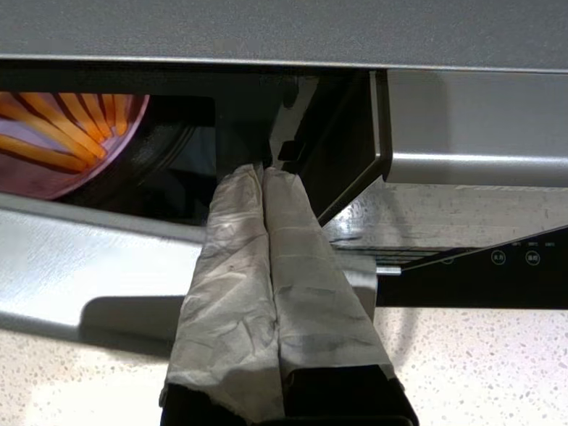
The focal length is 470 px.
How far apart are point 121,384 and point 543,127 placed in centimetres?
32.8

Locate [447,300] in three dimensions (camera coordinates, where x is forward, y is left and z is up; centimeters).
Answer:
(40.9, -13.2, -7.2)

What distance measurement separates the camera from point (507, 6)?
13.8 centimetres

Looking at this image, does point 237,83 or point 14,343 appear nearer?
point 237,83

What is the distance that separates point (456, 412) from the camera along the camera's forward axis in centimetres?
39.0

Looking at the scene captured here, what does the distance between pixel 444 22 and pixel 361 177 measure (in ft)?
0.152

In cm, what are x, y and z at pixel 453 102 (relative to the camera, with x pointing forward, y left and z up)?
(13.0, -4.4, 2.9)

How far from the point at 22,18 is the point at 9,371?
317 mm

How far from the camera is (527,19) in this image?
138 mm

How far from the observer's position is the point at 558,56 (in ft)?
0.448

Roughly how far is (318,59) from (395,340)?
0.317 m

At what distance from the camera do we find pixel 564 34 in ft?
0.455

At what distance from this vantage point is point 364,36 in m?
0.128

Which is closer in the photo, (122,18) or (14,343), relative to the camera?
(122,18)

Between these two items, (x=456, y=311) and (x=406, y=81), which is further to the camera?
(x=456, y=311)

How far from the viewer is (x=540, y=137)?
0.132 m

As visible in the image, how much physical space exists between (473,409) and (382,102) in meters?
0.344

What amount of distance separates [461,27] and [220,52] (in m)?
0.065

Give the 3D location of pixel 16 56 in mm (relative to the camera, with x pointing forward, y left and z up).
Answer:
(109, 67, 39)

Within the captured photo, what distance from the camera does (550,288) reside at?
42.1 cm

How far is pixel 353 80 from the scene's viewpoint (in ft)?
0.433
